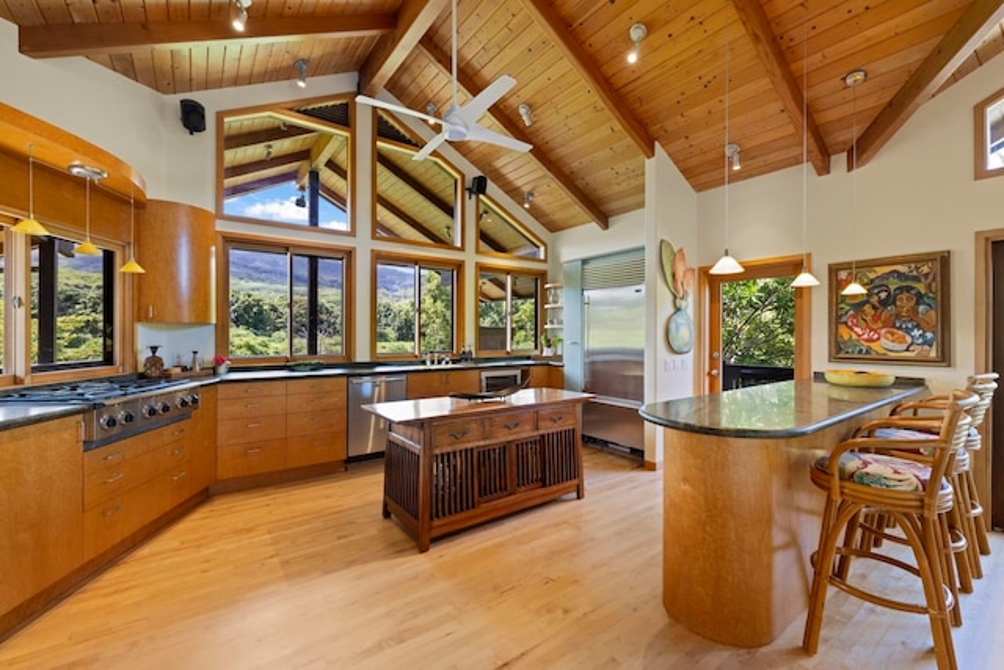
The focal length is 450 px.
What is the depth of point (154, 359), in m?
3.678
